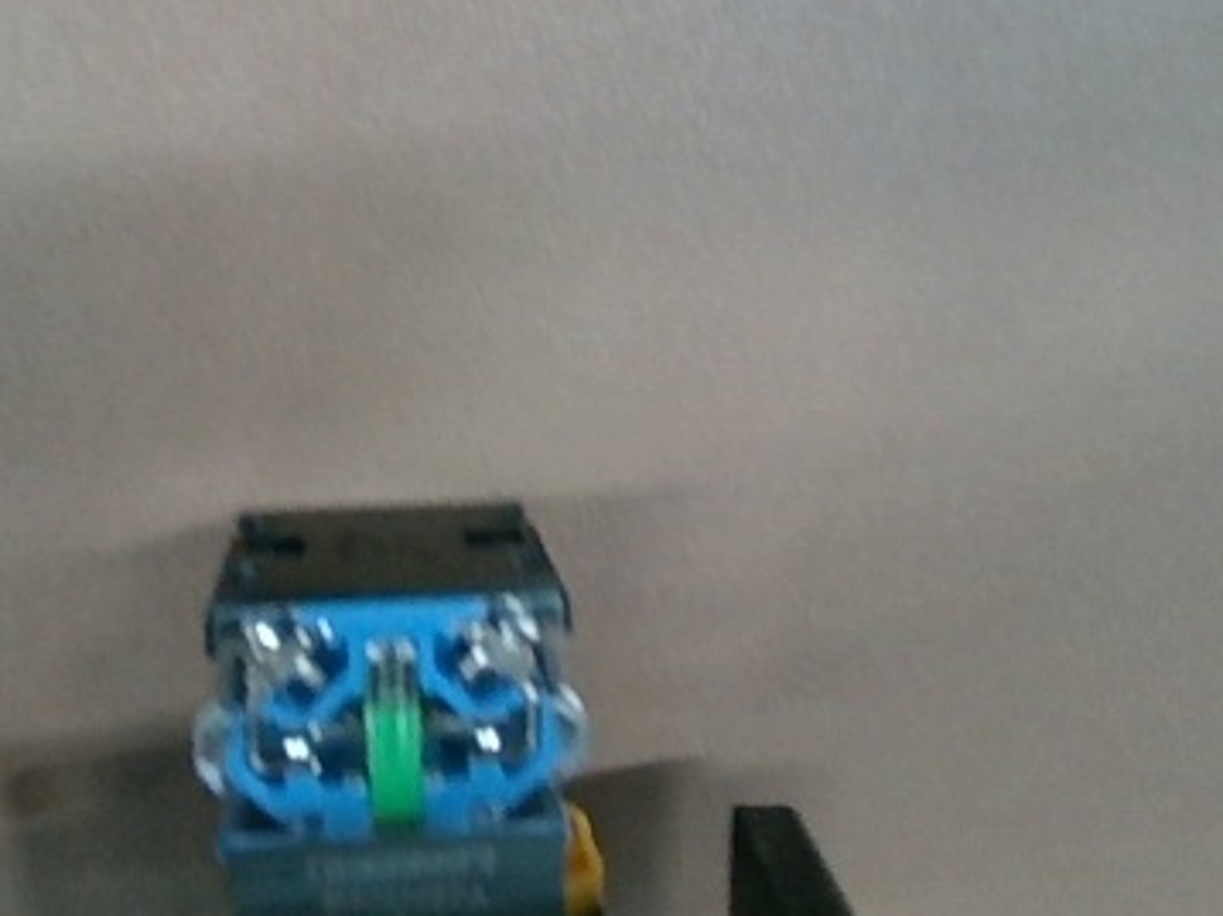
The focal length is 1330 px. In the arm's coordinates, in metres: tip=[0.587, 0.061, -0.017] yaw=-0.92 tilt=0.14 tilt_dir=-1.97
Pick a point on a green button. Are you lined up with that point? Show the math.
Green button: pixel (387, 791)
Going straight down, the gripper lands at: (365, 847)
Gap right in the image: about 0.003 m
Gap up in the image: about 0.027 m
Image right, in the arm's axes = (cos(yaw), sin(yaw)) = (cos(-0.92), sin(-0.92)) = (0.606, -0.796)
Image up, in the arm's axes = (-sin(yaw), cos(yaw)) = (0.796, 0.606)
Move = gap right * image right + gap up * image up = 0.003 * (0.606, -0.796) + 0.027 * (0.796, 0.606) = (0.023, 0.014) m
Goal = tip + move = (0.587, 0.061) + (0.023, 0.014) = (0.610, 0.075) m
Distance to move = sqrt(0.023^2 + 0.014^2) = 0.027 m
Lined up (within 0.02 m)? 0.027 >= 0.02, so no
